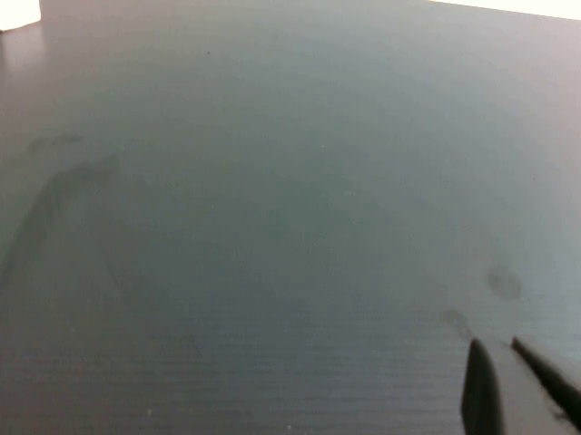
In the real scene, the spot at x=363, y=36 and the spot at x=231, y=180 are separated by 20.6 centimetres, point to point.
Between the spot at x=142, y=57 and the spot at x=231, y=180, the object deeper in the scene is the spot at x=142, y=57.
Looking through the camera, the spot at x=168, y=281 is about 20.3 centimetres away.
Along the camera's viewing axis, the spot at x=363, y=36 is 40.2 centimetres out.
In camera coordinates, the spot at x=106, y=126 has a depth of 26.9 centimetres.
